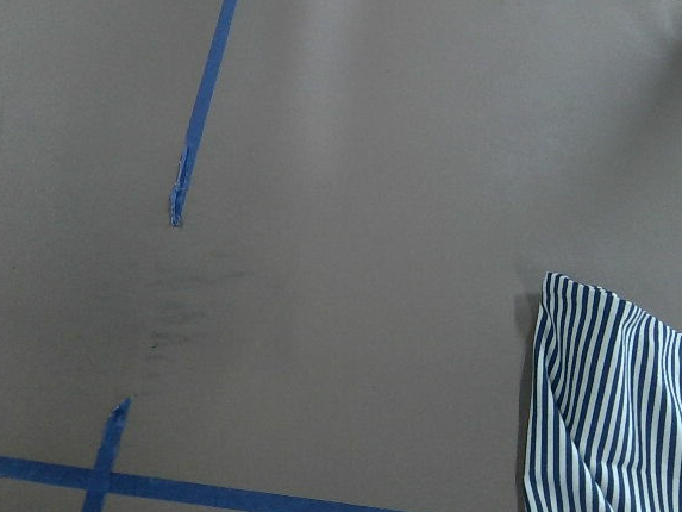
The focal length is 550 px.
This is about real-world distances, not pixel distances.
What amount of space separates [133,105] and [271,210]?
0.390 feet

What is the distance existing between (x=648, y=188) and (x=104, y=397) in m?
0.364

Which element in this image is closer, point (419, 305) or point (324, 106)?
point (419, 305)

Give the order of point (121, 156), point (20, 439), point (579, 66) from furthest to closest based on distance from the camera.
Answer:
point (579, 66), point (121, 156), point (20, 439)

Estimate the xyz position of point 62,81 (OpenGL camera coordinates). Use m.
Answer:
(-0.185, 0.116, -0.369)

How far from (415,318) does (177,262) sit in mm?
145

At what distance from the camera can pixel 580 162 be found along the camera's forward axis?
37.5 centimetres

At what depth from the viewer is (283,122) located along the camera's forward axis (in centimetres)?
37.0

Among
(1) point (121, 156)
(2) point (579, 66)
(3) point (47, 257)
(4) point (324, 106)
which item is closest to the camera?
(3) point (47, 257)

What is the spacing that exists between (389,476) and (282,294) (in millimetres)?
117

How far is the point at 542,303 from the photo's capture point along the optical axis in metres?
0.335

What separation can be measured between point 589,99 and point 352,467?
0.301 m

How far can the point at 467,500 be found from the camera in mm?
293

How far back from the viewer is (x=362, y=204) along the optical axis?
0.352 meters

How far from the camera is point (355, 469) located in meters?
0.295

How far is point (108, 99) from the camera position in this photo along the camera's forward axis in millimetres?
367

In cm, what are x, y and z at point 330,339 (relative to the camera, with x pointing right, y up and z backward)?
(-0.6, -4.8, -31.9)

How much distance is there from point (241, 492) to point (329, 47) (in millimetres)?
295

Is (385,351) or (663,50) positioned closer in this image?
(385,351)

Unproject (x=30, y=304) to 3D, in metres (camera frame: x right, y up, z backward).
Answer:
(-0.175, -0.027, -0.315)

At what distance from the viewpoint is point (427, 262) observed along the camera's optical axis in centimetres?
34.1

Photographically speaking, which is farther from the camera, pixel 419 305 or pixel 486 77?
pixel 486 77

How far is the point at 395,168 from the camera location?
0.364 metres
